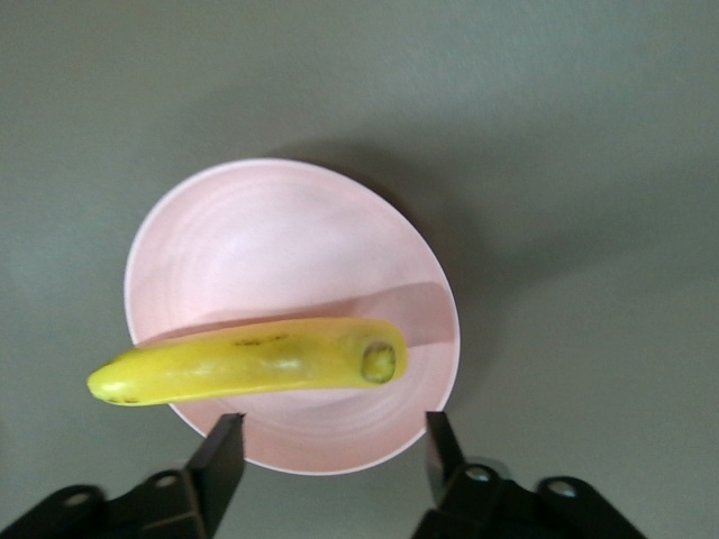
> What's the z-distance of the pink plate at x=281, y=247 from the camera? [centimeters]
Approx. 24.9 cm
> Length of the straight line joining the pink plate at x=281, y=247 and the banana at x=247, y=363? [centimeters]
Approx. 6.8 cm
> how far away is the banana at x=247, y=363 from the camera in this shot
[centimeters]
Approx. 22.1 cm
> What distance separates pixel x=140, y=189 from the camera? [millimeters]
Approx. 263 mm
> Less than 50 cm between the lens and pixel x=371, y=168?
Yes
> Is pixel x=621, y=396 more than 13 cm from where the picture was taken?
Yes
